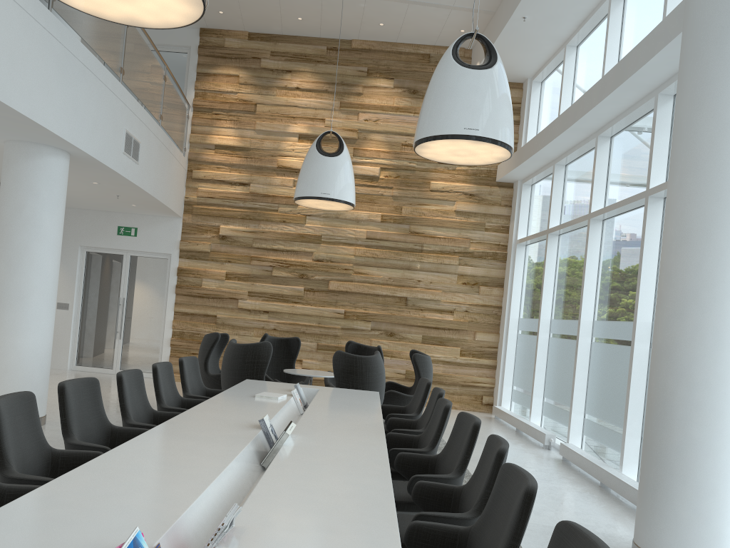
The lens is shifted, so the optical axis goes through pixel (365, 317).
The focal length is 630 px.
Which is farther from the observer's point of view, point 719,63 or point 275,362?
point 275,362

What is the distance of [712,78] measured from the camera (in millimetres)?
4360

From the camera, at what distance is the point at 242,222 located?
39.2 feet

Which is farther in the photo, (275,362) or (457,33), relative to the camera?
(457,33)

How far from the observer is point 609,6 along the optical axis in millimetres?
8330

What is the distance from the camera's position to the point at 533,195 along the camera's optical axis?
37.0 ft

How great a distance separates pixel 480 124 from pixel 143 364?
29.7ft

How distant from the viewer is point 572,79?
9.87 metres

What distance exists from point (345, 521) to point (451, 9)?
9.88 metres

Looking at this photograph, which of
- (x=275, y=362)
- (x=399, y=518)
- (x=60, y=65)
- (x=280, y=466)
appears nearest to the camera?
(x=280, y=466)

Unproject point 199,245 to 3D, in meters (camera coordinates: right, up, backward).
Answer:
(-3.12, 1.37, -11.94)

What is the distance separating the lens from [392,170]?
11.8 meters

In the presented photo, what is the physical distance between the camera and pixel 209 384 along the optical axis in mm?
8650

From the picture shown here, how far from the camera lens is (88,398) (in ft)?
14.2

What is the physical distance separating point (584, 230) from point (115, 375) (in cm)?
874

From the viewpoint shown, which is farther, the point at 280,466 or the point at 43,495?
the point at 280,466

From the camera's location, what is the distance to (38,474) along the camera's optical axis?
3552mm

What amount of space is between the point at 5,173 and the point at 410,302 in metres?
6.97

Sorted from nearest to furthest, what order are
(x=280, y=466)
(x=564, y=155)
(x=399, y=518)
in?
(x=280, y=466), (x=399, y=518), (x=564, y=155)

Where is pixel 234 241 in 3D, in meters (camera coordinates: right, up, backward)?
(-2.46, 1.44, -11.95)

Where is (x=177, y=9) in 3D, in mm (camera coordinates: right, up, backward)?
(-985, 1622, -3329)

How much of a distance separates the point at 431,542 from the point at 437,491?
0.78m

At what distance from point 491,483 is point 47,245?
5.82 meters
